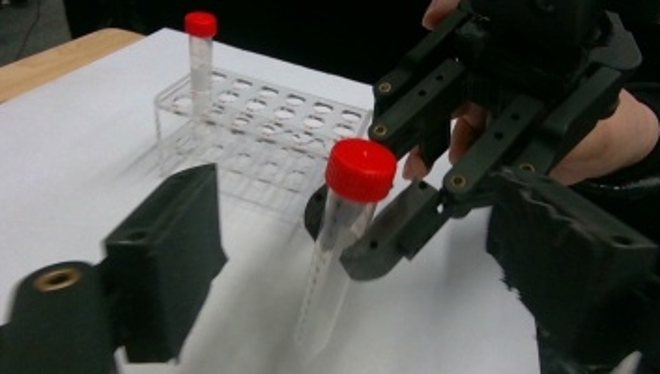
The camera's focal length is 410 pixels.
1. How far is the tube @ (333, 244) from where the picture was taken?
139 millimeters
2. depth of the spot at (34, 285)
61 millimeters
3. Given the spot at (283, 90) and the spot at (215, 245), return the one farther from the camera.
the spot at (283, 90)
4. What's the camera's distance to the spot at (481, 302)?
294 millimeters
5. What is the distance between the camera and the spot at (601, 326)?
72 millimeters
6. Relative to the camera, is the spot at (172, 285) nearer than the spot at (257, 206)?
yes
